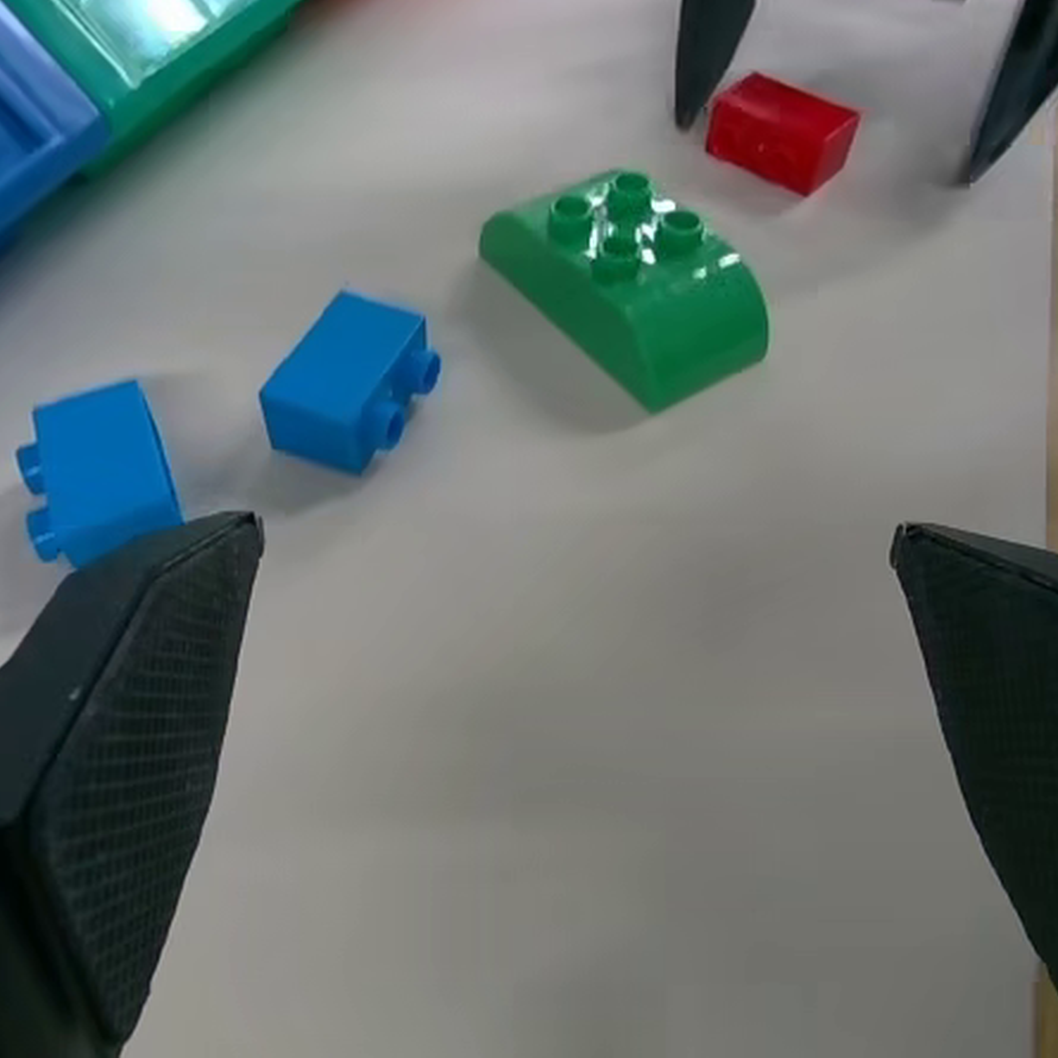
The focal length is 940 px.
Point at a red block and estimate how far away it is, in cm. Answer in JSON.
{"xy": [790, 136], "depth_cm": 23.1}
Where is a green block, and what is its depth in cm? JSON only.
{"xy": [612, 260], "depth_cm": 18.8}
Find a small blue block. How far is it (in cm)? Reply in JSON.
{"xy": [336, 402], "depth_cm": 17.0}
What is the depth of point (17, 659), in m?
0.07
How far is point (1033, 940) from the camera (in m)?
0.08
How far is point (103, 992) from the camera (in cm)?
6.4
